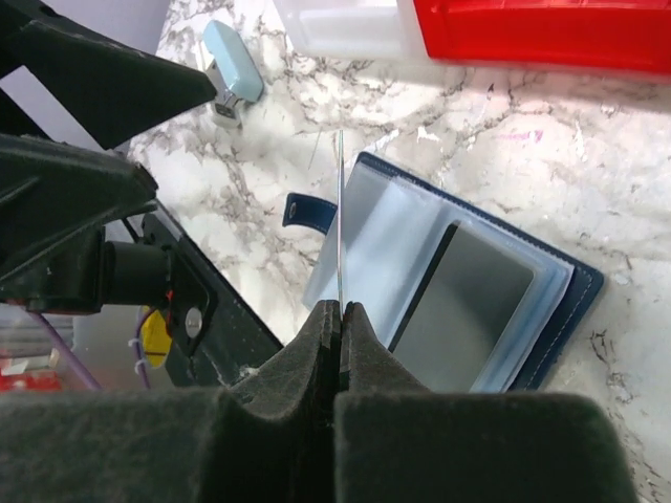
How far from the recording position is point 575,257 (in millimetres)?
192

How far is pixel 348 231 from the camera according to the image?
267mm

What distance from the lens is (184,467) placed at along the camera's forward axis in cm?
3.1

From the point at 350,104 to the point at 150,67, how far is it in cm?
13.5

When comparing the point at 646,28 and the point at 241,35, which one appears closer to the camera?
the point at 646,28

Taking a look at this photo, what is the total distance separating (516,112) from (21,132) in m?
0.24

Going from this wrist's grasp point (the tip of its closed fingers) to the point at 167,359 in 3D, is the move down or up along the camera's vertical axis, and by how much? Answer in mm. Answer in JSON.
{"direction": "down", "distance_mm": 91}

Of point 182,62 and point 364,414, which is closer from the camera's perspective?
point 364,414

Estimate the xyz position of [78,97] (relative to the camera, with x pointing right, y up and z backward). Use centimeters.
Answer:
(-12.6, 7.5, -22.8)

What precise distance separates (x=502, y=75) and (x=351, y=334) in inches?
7.09

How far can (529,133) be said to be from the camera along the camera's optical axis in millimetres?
214

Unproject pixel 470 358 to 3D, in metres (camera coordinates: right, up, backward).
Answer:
(0.064, -0.051, -0.211)

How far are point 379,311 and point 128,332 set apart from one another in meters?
0.41

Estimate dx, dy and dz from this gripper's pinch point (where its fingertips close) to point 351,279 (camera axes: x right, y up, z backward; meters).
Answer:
(0.007, 0.003, -0.118)

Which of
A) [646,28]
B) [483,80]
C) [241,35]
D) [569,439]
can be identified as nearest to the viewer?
[569,439]

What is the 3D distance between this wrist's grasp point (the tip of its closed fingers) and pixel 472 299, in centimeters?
8.9

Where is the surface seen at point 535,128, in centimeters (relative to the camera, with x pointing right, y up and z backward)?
(9.6, 5.9, -21.2)

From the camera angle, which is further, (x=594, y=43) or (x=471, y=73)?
(x=471, y=73)

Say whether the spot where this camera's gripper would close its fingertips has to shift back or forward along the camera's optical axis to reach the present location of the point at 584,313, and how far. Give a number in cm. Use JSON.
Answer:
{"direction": "forward", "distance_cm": 3.4}

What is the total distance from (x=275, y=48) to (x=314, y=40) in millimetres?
112

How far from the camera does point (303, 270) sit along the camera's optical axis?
0.33 meters

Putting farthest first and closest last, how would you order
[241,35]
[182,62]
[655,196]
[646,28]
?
1. [182,62]
2. [241,35]
3. [655,196]
4. [646,28]

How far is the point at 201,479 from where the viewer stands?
0.102 feet

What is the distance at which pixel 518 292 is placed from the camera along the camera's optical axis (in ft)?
0.64

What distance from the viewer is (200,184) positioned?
1.524ft

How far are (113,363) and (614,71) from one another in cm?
60.4

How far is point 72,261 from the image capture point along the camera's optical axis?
38.3 centimetres
